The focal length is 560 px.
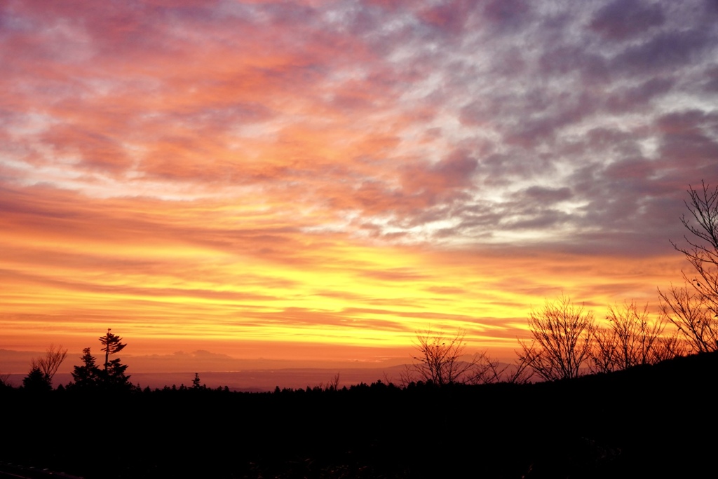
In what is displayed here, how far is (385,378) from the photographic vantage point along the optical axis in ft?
69.8

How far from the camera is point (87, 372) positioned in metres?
73.1

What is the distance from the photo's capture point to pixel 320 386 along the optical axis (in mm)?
21578

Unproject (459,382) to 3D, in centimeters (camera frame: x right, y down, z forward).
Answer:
(333, 474, 1853)

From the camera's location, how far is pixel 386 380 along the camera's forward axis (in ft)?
68.9

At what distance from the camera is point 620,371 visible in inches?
768

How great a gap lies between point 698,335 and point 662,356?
168 inches

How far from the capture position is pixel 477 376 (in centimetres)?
1856

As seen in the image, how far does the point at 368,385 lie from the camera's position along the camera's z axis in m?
20.3

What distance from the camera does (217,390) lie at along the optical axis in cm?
2377

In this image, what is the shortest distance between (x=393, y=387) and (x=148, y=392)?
462 inches

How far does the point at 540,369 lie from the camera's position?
36.0 m

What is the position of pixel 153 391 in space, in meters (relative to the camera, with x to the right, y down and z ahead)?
(-9.21, 6.82, 25.17)

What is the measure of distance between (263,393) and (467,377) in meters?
8.38

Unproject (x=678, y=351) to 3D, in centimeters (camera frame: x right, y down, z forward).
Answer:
(2125, 744, 3731)
